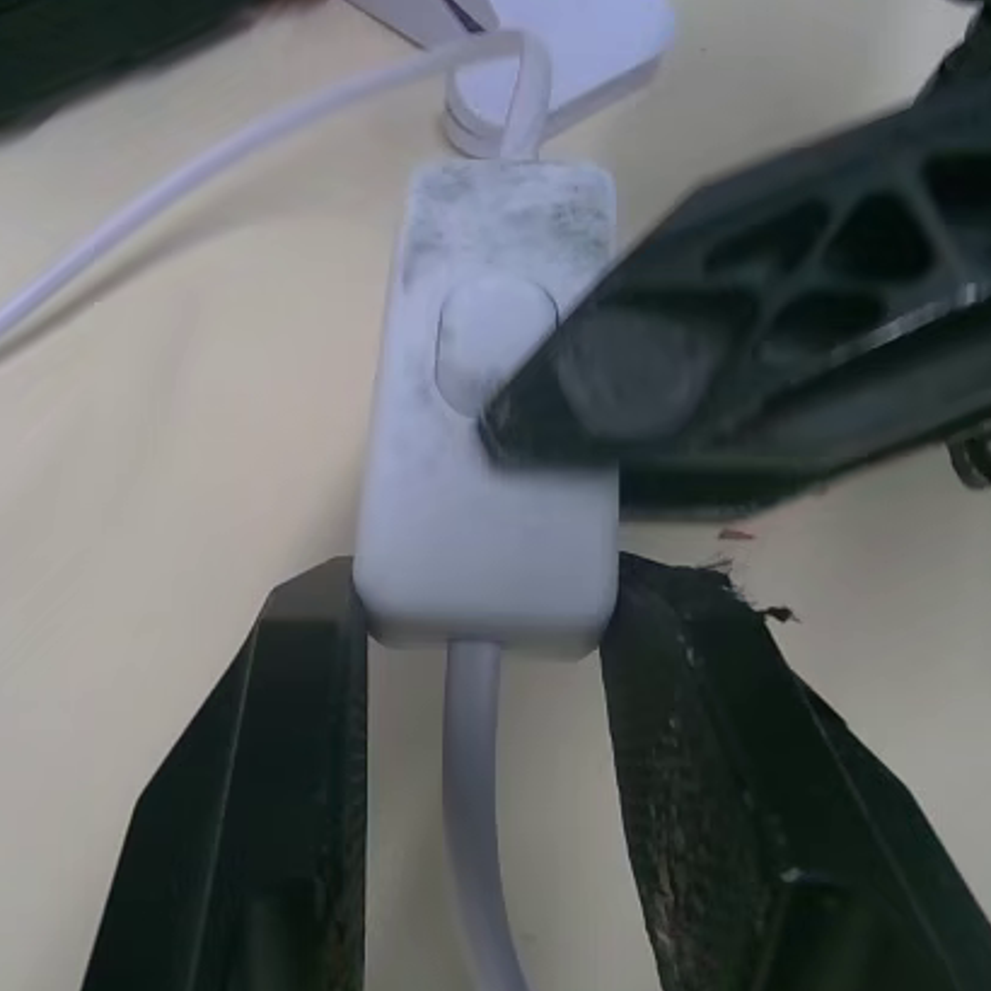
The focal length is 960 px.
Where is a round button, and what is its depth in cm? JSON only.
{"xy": [496, 315], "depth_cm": 8.9}
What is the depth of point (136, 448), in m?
0.205
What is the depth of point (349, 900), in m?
0.068
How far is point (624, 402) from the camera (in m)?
0.083
